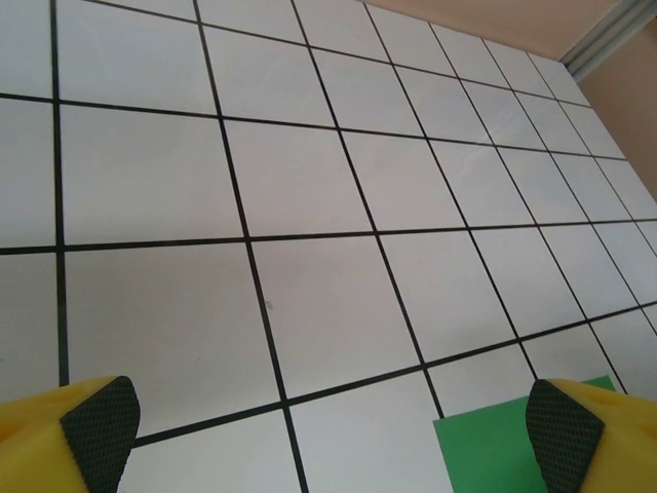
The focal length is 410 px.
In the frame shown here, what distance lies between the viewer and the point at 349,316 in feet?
0.853

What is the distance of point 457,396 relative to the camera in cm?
26.7

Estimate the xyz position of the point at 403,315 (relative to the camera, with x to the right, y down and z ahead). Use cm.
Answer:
(5.3, 4.6, 27.8)

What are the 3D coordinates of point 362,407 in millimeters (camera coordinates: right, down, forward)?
(21, 92, 235)

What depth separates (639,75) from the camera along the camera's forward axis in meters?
0.642

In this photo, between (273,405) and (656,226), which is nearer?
(273,405)

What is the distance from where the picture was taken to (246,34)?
34.8 centimetres

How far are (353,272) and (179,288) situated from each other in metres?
0.114

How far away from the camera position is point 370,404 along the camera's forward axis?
0.238 meters

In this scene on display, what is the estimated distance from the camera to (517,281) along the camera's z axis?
34.9 centimetres

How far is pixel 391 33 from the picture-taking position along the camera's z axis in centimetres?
45.7

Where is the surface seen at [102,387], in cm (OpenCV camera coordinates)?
(-4.6, 2.8, 8.2)

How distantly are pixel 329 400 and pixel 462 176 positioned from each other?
0.838ft

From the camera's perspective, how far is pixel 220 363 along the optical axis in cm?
21.3

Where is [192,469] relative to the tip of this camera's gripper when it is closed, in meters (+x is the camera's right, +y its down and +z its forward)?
(-0.063, 0.067, 0.092)

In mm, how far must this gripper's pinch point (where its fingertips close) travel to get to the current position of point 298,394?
138

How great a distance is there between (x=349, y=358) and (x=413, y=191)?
16.3 cm

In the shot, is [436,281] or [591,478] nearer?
[591,478]

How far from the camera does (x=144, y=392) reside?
192 millimetres

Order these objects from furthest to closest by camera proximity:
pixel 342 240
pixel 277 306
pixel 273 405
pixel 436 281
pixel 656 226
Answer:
pixel 656 226, pixel 436 281, pixel 342 240, pixel 277 306, pixel 273 405

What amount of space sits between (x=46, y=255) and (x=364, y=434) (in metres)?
0.193

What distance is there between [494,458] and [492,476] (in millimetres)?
11

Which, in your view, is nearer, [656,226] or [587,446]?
[587,446]

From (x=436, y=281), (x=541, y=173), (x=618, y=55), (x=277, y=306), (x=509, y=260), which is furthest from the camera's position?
(x=618, y=55)

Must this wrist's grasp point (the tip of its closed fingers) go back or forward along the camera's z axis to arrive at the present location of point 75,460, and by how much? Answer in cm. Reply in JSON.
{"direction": "back", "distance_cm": 2.1}

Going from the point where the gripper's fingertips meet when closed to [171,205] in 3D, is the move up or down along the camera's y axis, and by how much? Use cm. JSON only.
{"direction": "up", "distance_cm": 6.0}

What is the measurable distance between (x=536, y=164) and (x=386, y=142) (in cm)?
21.2
